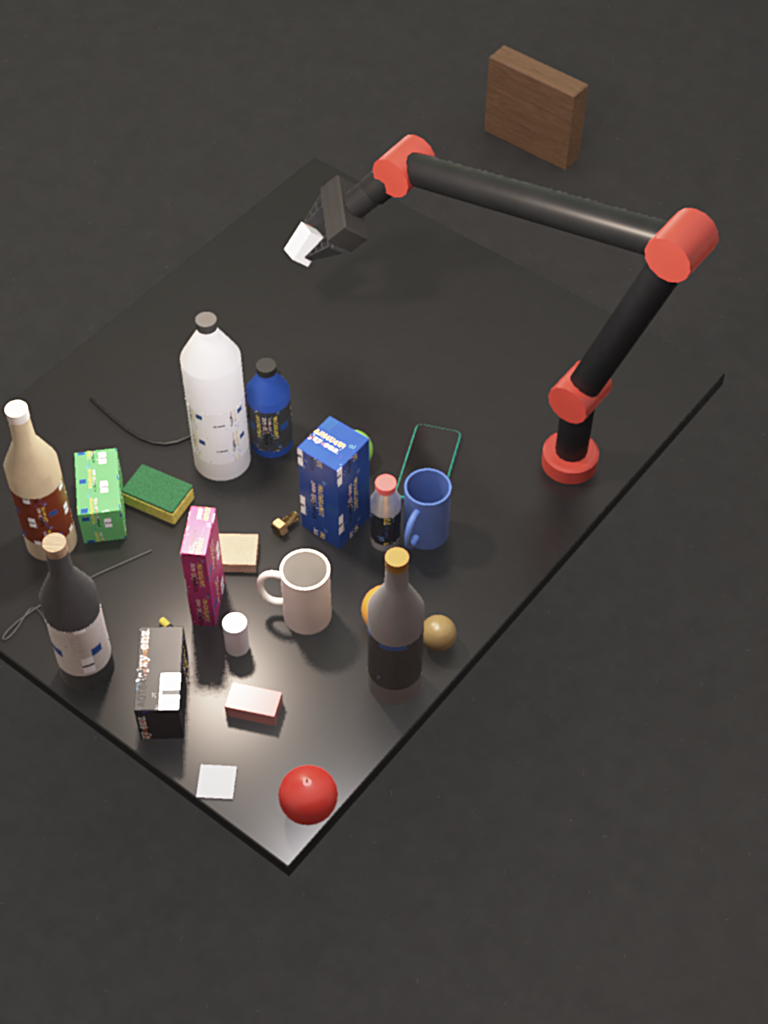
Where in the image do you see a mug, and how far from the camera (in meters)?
(299, 601), 2.227 meters

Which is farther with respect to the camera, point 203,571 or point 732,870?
point 732,870

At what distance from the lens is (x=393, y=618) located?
2064mm

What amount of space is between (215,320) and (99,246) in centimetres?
174.3

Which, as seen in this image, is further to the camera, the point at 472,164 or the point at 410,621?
the point at 472,164

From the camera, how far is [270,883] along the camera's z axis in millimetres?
2865

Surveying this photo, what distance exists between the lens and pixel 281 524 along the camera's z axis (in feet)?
7.819

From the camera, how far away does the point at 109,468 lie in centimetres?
238.8

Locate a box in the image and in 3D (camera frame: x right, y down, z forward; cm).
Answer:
(239, 552), at (-21.5, 6.0, 235.6)

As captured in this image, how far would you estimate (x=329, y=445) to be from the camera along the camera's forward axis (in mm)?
2267

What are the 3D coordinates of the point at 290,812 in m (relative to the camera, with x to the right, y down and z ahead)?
(-0.122, 0.392, 2.068)

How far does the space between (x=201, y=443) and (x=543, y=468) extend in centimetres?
53.3

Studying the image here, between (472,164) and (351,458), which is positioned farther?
(472,164)

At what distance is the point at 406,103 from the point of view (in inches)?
166.43

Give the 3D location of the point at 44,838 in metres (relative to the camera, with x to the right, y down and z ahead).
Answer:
(-0.626, 0.602, 2.917)

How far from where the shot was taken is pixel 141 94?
4.245 meters

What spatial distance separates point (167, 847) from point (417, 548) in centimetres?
88.6

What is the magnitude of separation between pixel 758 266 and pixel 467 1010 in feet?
6.543

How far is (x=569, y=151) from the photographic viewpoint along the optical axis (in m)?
4.021
